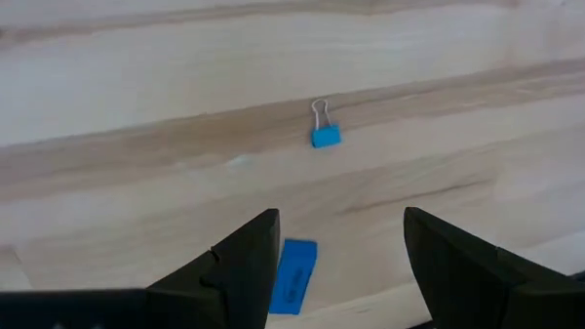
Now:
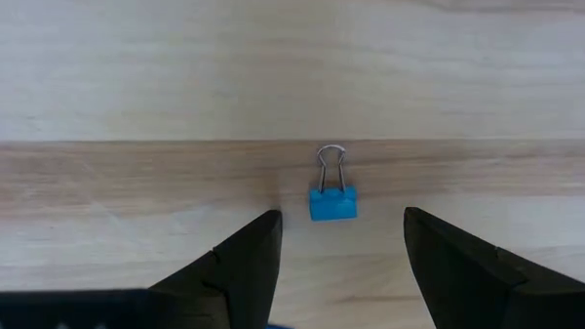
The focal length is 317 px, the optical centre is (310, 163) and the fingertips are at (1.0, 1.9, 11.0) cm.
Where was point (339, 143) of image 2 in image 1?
[324, 97]
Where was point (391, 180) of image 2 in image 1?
[358, 116]
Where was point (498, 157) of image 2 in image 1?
[414, 93]
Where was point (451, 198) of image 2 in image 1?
[396, 122]
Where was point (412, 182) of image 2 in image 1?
[371, 115]
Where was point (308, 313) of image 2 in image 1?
[322, 226]
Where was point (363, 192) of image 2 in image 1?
[343, 127]
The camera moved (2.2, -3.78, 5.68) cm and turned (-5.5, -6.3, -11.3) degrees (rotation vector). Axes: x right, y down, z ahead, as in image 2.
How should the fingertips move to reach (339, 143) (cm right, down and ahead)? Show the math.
In image 1: (324, 97)
Lens distortion: small
Corrected for the turn = (324, 97) rotated by (5.5, 6.3, 11.3) degrees = (376, 71)
Parallax in y = 71 - 143 = -72 px
Pixels from centre = 71 - 163 = -92 px
Depth = (focal length × move down - pixels from centre × move ahead) / parallax = (317 × (-3.78) - (-92) × 5.68) / (-72) = (-1198.26 - (-522.56)) / (-72) = -675.7 / (-72) = 9.4 cm
Right of the camera = (x - centre x) × depth / focal length = (339 - 310) × 9.4 / 317 = 0.9 cm
Down from the camera = (y - centre y) × depth / focal length = (143 - 163) × 9.4 / 317 = -0.6 cm
Offset = (right, down, depth) - fingertips = (0.9, -0.6, 9.4) - (1.0, 1.9, 11.0) = (-0.1, -2.5, -1.6) cm
Between the fingers? no
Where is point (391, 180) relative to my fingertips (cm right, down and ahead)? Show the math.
In image 1: (358, 116)
Lens distortion: small
Corrected for the turn = (358, 116) rotated by (5.5, 6.3, 11.3) degrees = (407, 97)
Parallax in y = 97 - 180 = -83 px
Pixels from centre = 97 - 163 = -66 px
Depth = (focal length × move down - pixels from centre × move ahead) / parallax = (317 × (-3.78) - (-66) × 5.68) / (-83) = (-1198.26 - (-374.88)) / (-83) = -823.38 / (-83) = 9.9 cm
Right of the camera = (x - centre x) × depth / focal length = (391 - 310) × 9.9 / 317 = 2.5 cm
Down from the camera = (y - centre y) × depth / focal length = (180 - 163) × 9.9 / 317 = 0.5 cm
Offset = (right, down, depth) - fingertips = (2.5, 0.5, 9.9) - (1.0, 1.9, 11.0) = (1.5, -1.4, -1.1) cm
Between the fingers? maybe
